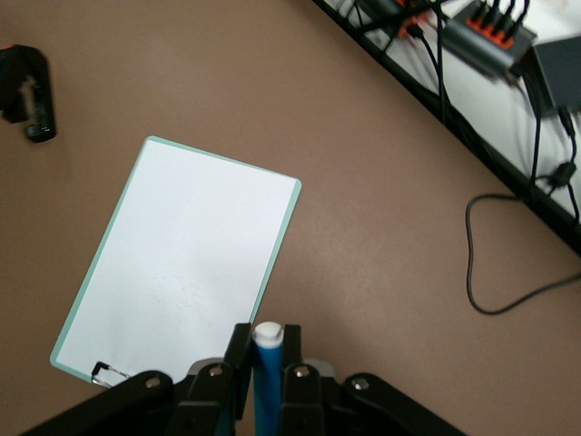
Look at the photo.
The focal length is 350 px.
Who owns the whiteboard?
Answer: The photo can't tell me that.
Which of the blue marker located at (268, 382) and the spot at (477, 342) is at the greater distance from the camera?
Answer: The spot at (477, 342) lies farther out.
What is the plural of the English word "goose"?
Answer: Geese
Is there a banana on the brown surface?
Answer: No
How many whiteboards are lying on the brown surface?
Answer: One
